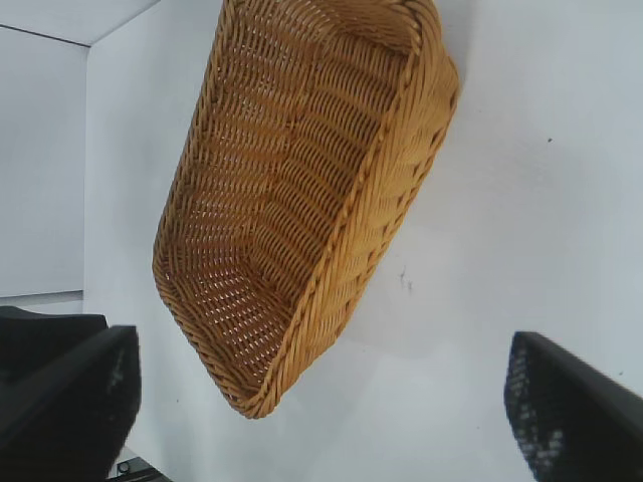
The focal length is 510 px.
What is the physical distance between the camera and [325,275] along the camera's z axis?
11.13 inches

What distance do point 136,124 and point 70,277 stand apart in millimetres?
295

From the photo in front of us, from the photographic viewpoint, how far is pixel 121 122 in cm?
64.5

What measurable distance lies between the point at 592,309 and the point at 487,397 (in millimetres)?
78

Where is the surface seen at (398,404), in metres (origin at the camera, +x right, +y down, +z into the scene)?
(0.049, 0.116, 0.344)

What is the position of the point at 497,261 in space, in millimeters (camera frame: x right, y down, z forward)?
(100, 18, 300)

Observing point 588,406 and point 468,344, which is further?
point 468,344

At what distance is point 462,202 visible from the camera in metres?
0.318

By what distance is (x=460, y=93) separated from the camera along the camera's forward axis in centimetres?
32.3

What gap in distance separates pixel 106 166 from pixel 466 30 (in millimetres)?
501

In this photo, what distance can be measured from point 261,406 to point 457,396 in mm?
119

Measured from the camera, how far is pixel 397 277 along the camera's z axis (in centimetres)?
34.8

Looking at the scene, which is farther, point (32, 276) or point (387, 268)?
point (32, 276)

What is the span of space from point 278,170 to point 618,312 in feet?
0.859

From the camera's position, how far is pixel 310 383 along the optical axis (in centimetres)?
39.9

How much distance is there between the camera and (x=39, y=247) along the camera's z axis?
2.455 feet

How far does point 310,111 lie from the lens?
0.405 meters

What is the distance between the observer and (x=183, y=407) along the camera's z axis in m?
0.525

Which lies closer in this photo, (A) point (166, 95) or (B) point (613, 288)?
(B) point (613, 288)

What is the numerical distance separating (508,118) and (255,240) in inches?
8.95

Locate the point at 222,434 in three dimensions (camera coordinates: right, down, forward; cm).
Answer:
(-9.4, 18.9, 47.9)

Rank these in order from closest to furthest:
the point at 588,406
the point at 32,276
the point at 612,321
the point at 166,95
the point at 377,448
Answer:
the point at 588,406 → the point at 612,321 → the point at 377,448 → the point at 166,95 → the point at 32,276

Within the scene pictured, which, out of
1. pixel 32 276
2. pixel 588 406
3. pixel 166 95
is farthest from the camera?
pixel 32 276
